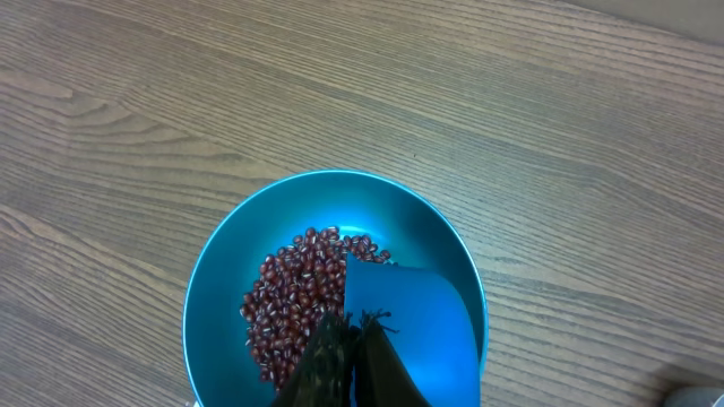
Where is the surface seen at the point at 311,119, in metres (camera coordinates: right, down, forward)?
(-0.043, -0.075, 0.334)

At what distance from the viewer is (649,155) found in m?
0.313

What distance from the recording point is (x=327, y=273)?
0.822 feet

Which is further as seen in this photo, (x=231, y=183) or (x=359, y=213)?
(x=231, y=183)

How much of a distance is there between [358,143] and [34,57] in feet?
1.105

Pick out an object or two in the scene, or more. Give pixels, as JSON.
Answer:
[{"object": "small blue plastic scoop", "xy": [407, 311]}]

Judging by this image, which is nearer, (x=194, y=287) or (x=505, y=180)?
(x=194, y=287)

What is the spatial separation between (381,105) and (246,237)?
175mm

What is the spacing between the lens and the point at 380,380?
0.202ft

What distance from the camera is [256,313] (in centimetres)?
24.8

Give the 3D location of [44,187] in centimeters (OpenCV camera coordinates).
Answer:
(-28.6, -1.3, 33.1)

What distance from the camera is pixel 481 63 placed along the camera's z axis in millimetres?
339

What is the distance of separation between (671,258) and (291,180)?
308 millimetres

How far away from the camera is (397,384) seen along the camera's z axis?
0.060m

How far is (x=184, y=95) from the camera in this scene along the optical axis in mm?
345

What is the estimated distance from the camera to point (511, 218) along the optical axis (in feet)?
1.004

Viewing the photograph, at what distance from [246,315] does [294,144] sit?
0.154 m

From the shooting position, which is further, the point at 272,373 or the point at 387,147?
the point at 387,147
